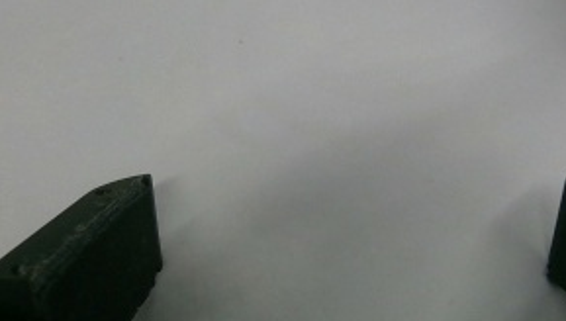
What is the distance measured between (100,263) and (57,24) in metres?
0.11

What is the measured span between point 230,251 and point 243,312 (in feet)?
0.05

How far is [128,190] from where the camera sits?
8.3cm

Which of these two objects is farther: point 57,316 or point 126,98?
point 126,98

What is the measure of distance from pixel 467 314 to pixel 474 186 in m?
0.03

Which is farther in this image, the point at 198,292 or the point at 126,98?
the point at 126,98

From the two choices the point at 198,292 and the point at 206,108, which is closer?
the point at 198,292

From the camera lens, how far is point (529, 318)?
0.09 m

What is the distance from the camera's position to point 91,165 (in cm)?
12.1

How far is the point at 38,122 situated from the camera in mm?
129

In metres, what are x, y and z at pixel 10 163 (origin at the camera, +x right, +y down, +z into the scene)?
(-0.075, 0.001, 0.123)

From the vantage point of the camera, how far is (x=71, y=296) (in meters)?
0.06

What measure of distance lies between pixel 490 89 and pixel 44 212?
129 mm

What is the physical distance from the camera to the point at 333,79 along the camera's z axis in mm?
127

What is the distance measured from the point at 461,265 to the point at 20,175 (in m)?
0.12

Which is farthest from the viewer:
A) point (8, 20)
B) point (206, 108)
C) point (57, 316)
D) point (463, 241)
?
point (8, 20)

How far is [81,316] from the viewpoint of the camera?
67mm

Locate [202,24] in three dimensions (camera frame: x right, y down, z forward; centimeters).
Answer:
(-2.6, -4.4, 14.1)

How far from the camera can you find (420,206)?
10.8 cm

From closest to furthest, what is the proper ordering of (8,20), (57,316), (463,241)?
(57,316) < (463,241) < (8,20)

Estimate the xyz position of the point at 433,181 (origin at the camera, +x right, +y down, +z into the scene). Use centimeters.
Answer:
(4.0, 0.5, 11.0)

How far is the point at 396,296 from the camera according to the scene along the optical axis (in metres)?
0.10

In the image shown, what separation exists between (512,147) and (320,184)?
0.178 ft
